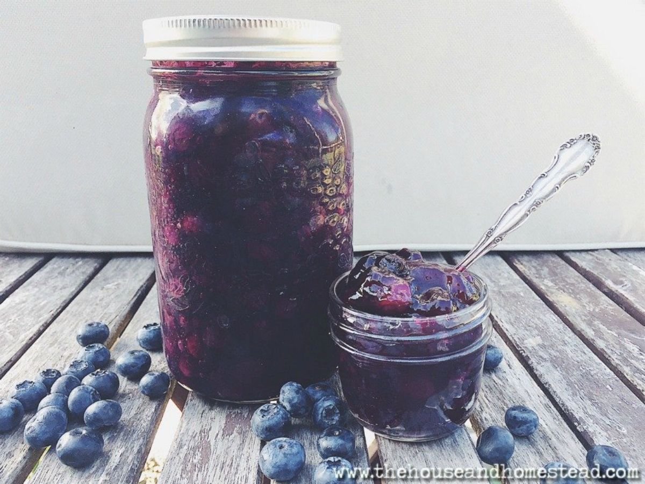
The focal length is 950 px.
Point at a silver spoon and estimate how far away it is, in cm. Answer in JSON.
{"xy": [539, 192], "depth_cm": 44.7}
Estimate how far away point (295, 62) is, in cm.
40.5
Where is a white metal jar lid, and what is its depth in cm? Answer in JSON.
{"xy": [239, 38], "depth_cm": 39.4}
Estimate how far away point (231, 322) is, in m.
0.430
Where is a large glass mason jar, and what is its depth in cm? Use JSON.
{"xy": [247, 200], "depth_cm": 40.9}
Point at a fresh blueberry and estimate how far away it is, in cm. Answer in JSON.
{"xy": [79, 447], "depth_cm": 40.4}
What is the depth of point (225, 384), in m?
0.442
